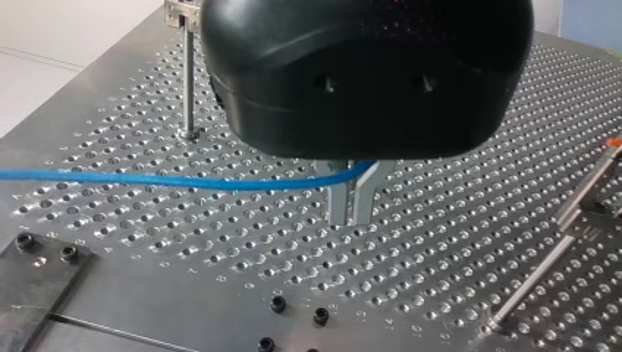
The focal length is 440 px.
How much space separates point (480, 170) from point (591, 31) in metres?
0.795

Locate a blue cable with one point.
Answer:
[148, 179]

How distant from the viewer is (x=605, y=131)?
57.1cm

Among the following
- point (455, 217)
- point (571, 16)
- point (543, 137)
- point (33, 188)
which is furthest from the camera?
point (571, 16)

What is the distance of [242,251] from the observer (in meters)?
0.332

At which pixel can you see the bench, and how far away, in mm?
(456, 242), 380 mm

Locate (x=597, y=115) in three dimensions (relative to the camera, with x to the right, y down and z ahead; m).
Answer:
(0.379, -0.101, 0.602)

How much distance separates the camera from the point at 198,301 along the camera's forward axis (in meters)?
0.296

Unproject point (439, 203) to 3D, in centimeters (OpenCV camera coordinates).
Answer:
(11.4, 1.2, 41.3)

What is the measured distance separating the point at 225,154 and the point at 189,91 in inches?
2.46

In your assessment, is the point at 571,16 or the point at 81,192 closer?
the point at 81,192

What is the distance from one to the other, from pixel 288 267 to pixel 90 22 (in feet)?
4.788

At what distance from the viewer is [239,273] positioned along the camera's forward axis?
318 mm

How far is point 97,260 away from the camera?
303 millimetres

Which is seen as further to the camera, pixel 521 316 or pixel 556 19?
pixel 556 19

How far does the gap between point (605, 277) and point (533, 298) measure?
81 mm

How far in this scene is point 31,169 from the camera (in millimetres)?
350

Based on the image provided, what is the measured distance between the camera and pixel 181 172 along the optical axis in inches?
14.90

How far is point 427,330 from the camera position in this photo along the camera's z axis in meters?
0.313
